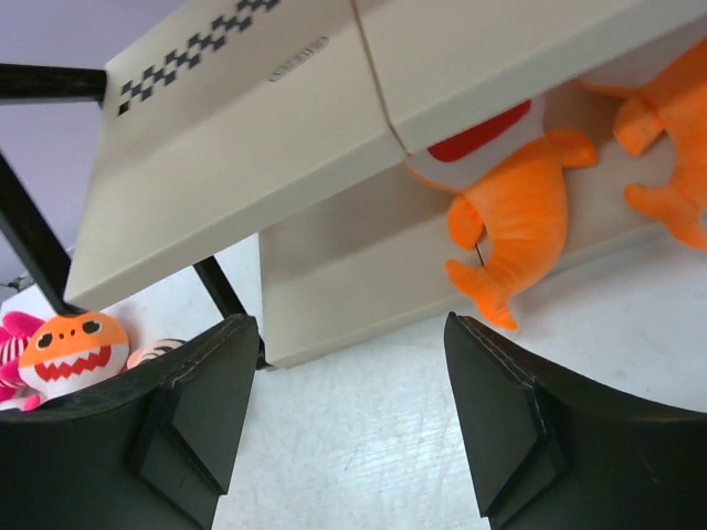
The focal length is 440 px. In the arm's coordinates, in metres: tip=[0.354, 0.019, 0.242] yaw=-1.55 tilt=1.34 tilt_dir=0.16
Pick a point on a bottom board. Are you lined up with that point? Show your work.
Bottom board: at (381, 265)
Where the gripper would land, going straight down: (360, 327)
Error right in the image ≈ -0.085 m (as if seen from straight overhead; perspective puts the point's pixel right of the landing spot)
Error up in the image ≈ 0.126 m
Image right, in the arm's axes = (cos(yaw), sin(yaw)) = (cos(-1.55), sin(-1.55)) = (0.021, -1.000)
Image up, in the arm's axes = (-sin(yaw), cos(yaw)) = (1.000, 0.021)
Move = error right × image right + error up × image up = -0.085 × (0.021, -1.000) + 0.126 × (1.000, 0.021) = (0.124, 0.088) m
New position = tip + move = (0.354, 0.019) + (0.124, 0.088) = (0.478, 0.107) m
Length of the move = √(0.124² + 0.088²) = 0.152 m
Lined up (within 0.02 m)? 0.152 ≥ 0.02, so no
